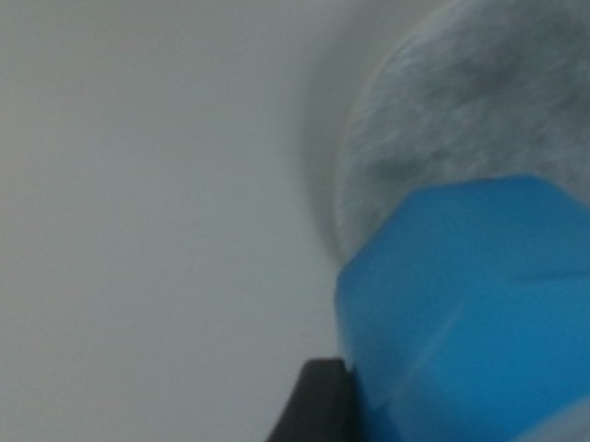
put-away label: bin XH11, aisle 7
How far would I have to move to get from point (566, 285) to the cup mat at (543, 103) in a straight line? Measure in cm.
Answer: 4.3 centimetres.
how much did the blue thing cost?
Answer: can't tell from a photo
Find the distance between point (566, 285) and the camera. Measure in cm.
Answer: 16.2 centimetres.
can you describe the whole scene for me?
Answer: it's a blurry close-up of a plain, pale surface with part of a round, mottled grey piece at the upper right. a smooth, bright blue object covers the lower right, and a dark shape pokes in at the bottom edge.
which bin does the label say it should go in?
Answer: the label says it goes in bin XH11.
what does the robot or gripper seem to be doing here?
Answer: it looks like a blue object is being picked up from or set down on something round, though one blurry frame doesn't show which.
